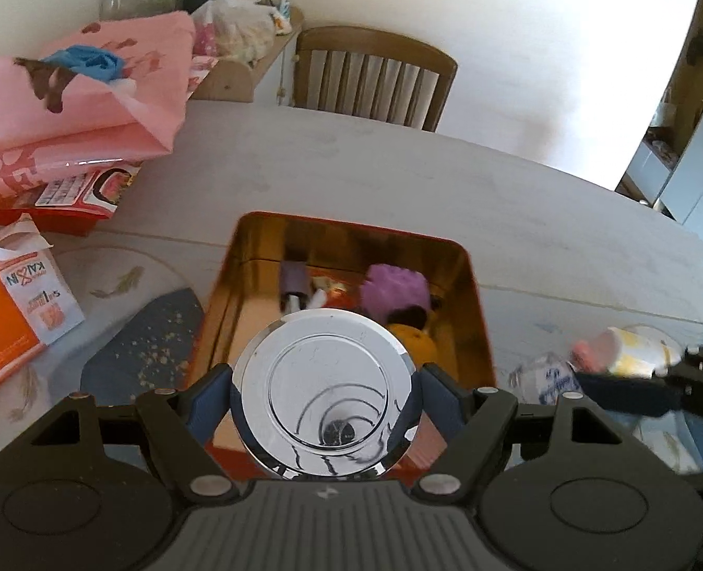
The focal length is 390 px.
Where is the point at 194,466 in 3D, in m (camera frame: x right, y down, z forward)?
(-0.028, 0.033, 0.062)

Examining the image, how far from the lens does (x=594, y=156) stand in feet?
3.982

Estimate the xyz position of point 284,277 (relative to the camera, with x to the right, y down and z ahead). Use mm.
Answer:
(-53, -6, 304)

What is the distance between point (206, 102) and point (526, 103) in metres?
1.035

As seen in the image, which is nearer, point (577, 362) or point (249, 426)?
point (249, 426)

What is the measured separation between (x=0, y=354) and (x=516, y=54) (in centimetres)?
133.8

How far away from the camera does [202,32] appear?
496 millimetres

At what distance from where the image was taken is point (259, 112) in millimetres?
524

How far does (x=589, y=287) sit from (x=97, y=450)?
1.577ft

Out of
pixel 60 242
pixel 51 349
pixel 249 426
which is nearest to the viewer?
pixel 249 426

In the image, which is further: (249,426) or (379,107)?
(379,107)

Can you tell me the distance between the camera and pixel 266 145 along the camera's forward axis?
469 mm

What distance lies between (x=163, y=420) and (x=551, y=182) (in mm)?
626

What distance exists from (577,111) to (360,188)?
1131 millimetres

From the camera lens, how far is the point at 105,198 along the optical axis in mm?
226

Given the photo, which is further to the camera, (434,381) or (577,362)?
(577,362)

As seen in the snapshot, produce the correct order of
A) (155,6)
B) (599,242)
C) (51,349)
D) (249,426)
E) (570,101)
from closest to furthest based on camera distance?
1. (249,426)
2. (51,349)
3. (599,242)
4. (155,6)
5. (570,101)

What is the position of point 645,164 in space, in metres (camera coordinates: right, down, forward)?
(2.258, -0.890, 2.240)

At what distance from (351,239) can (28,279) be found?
247 mm

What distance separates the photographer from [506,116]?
1.140 metres

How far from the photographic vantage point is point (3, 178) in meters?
0.194

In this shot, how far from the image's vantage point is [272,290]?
1.052ft

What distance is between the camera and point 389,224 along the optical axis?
15.99 inches
